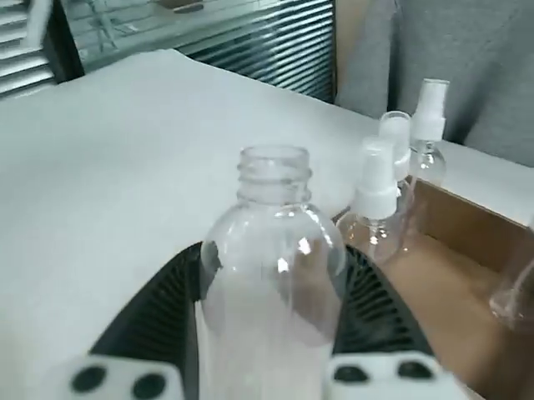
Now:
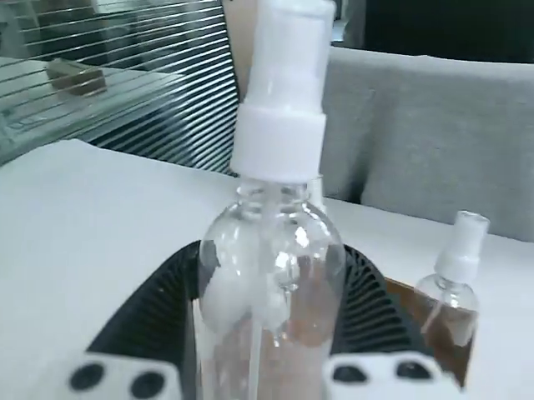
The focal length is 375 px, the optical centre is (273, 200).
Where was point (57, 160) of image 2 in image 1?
[152, 68]
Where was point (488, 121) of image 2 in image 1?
out of view
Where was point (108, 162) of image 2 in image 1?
[200, 75]
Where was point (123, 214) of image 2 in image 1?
[212, 124]
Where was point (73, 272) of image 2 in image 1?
[167, 168]
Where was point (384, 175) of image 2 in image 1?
[500, 112]
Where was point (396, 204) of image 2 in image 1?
[506, 149]
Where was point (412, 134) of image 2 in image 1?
out of view
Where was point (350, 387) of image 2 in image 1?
on the gripper
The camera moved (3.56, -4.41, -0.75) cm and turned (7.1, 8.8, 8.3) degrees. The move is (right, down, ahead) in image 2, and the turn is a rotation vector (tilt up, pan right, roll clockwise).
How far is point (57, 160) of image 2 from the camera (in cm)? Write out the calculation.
Same point in image 1: (152, 68)
Lens distortion: small
Without the rotation = (152, 68) rotated by (-7.1, -8.8, -8.3) degrees = (74, 135)
Disparity in y = 135 - 160 = -25 px
Pixels from centre = 135 - 200 = -65 px
Depth = (focal length * move down - pixels from centre * move ahead) / disparity = (375 * (-4.41) - (-65) * (-0.75)) / (-25) = (-1653.75 - 48.75) / (-25) = -1702.5 / (-25) = 68.1 cm
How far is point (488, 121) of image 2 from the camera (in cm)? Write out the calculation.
Same point in image 1: out of view, so can't triangulate
Depth ~ 40.8 cm
